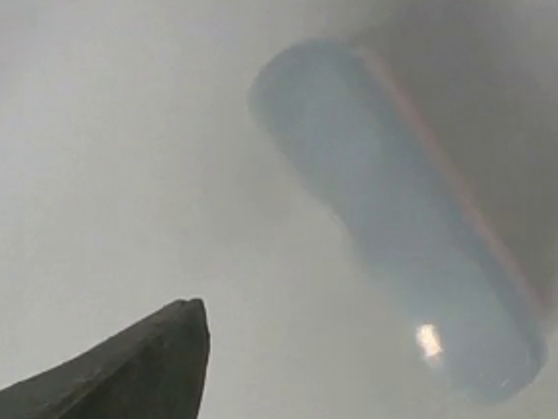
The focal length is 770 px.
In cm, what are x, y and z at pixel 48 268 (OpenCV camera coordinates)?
(-7.8, 2.0, 27.8)

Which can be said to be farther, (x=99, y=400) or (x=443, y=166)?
(x=443, y=166)

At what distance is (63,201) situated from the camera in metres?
0.27

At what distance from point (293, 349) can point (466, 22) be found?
0.376 feet

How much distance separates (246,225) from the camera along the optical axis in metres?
0.25

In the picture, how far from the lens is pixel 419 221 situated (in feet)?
0.75

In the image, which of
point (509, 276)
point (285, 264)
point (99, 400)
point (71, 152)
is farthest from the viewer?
point (71, 152)

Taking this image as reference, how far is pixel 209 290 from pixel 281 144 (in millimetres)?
54

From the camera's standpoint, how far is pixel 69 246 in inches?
10.79

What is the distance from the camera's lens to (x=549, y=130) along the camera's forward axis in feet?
0.70

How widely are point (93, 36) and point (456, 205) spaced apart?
131mm

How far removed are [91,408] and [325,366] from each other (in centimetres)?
14.9

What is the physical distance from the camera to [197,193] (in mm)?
255

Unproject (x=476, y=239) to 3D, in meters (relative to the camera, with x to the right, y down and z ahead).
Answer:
(0.058, 0.008, 0.224)

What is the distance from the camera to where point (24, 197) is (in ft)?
0.91

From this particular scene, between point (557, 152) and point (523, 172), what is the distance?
0.01 metres

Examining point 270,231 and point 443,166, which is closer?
point 443,166

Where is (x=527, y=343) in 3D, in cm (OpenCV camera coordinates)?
(7.3, 3.9, 22.0)

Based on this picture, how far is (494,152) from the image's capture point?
0.721 ft

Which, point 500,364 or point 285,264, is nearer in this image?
point 500,364

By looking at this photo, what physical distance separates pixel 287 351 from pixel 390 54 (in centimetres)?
9.9

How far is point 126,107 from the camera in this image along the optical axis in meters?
0.26

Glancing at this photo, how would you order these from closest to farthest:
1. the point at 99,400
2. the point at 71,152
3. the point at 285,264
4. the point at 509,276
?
1. the point at 99,400
2. the point at 509,276
3. the point at 285,264
4. the point at 71,152
